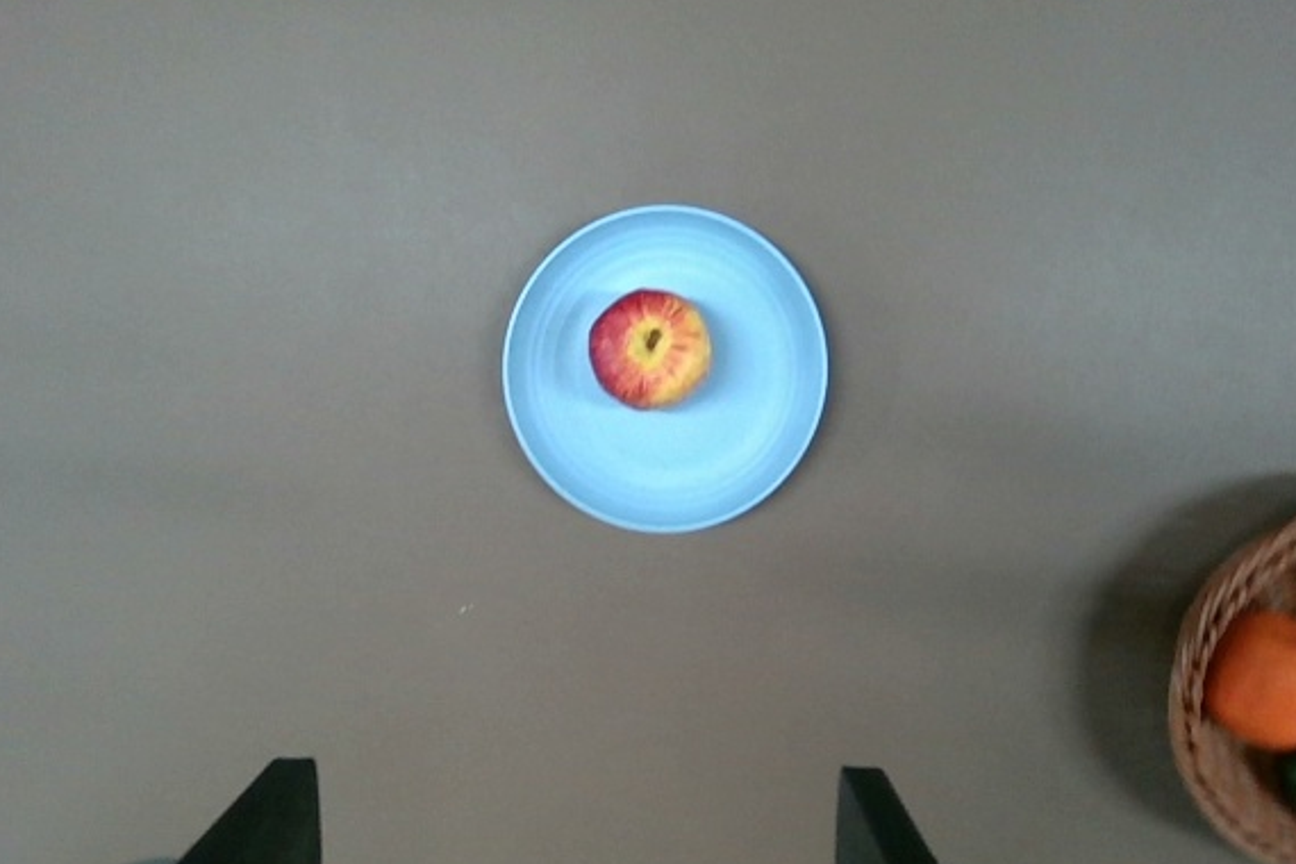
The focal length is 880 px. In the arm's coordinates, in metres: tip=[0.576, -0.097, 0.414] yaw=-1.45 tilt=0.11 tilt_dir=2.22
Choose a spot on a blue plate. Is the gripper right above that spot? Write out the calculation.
Blue plate: pixel (690, 464)
Spot straight below the gripper: (676, 492)
Gap right in the image ~ 0.009 m
Gap up in the image ~ 0.017 m
Image right, in the arm's axes = (cos(yaw), sin(yaw)) = (cos(-1.45), sin(-1.45)) = (0.121, -0.993)
Image up, in the arm's axes = (-sin(yaw), cos(yaw)) = (0.993, 0.121)
Move = gap right * image right + gap up * image up = 0.009 * (0.121, -0.993) + 0.017 * (0.993, 0.121) = (0.018, -0.007) m
Target = tip + move = (0.576, -0.097) + (0.018, -0.007) = (0.594, -0.104) m
Length of the move = sqrt(0.018**2 + (-0.007)**2) = 0.019 m
Lined up (within 0.02 m)? 0.019 < 0.02, so yes
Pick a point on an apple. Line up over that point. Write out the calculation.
Apple: pixel (651, 349)
Spot straight below the gripper: (676, 492)
Gap right in the image ~ -0.010 m
Gap up in the image ~ 0.091 m
Image right, in the arm's axes = (cos(yaw), sin(yaw)) = (cos(-1.45), sin(-1.45)) = (0.121, -0.993)
Image up, in the arm's axes = (-sin(yaw), cos(yaw)) = (0.993, 0.121)
Move = gap right * image right + gap up * image up = -0.010 * (0.121, -0.993) + 0.091 * (0.993, 0.121) = (0.089, 0.021) m
Target = tip + move = (0.576, -0.097) + (0.089, 0.021) = (0.665, -0.076) m
Length of the move = sqrt(0.089**2 + 0.021**2) = 0.091 m
Lined up to begin with (within 0.02 m)? 0.091 >= 0.02, so no
